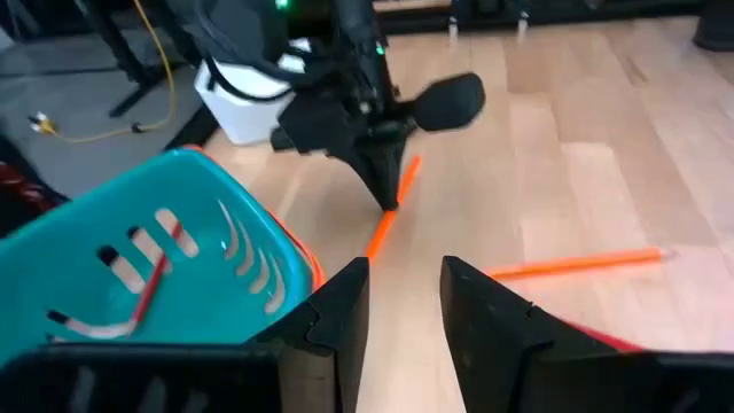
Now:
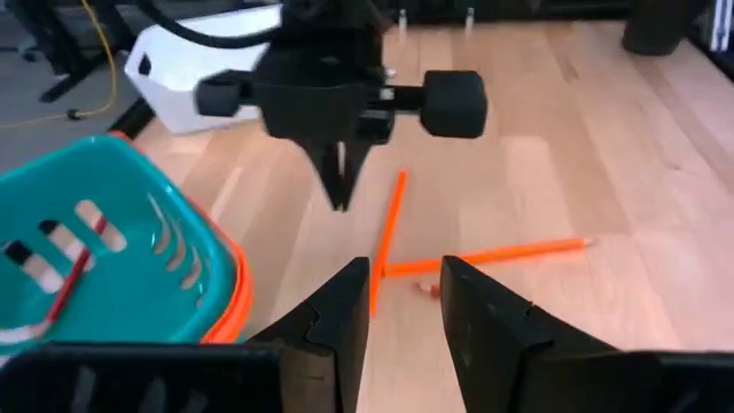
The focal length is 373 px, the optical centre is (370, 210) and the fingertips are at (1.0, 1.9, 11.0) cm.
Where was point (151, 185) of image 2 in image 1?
[228, 194]
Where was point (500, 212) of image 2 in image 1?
[565, 222]
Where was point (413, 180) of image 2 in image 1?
[473, 190]
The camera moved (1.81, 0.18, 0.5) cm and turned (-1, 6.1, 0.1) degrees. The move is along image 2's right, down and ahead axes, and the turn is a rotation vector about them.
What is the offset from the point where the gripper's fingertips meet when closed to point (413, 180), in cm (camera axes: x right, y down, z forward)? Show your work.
Match in image 1: (473, 190)
Lens distortion: small
With the camera's turn undone = (473, 190) rotated by (1, -6.1, -0.1) degrees = (431, 184)
Disparity in x = 431 - 413 = 18 px
Pixels from centre = 431 - 370 = 61 px
Depth = (focal length * move right - pixels from centre * move ahead) / disparity = (373 * 1.81 - 61 * 0.5) / 18 = (675.13 - 30.5) / 18 = 644.63 / 18 = 35.8 cm
Right of the camera = (x - centre x) * depth / focal length = (413 - 370) * 35.8 / 373 = 4.1 cm
Down from the camera = (y - centre y) * depth / focal length = (180 - 210) * 35.8 / 373 = -2.9 cm
Offset = (right, down, depth) - fingertips = (4.1, -2.9, 35.8) - (1.0, 1.9, 11.0) = (3.1, -4.8, 24.8) cm
Is that point where the fingertips would close? no
